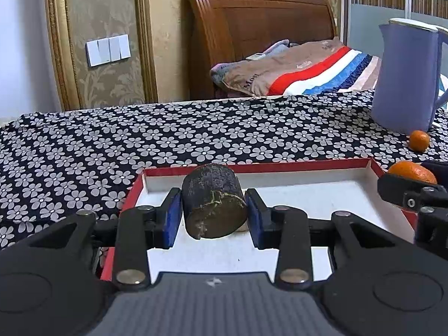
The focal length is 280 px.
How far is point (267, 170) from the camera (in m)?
0.353
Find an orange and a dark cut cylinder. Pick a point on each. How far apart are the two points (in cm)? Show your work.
Orange: at (407, 169), depth ≈ 15.8 cm
Dark cut cylinder: at (215, 208), depth ≈ 12.8 cm
Difference in the image plane ≈ 13.4 cm
Depth difference = 15.8 - 12.8 = 3.0 cm
Distance = sqrt(difference in the image plane^2 + depth difference^2) = sqrt(13.4^2 + 3.0^2) = 13.7 cm
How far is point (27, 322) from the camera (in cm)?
3.7
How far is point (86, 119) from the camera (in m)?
0.589
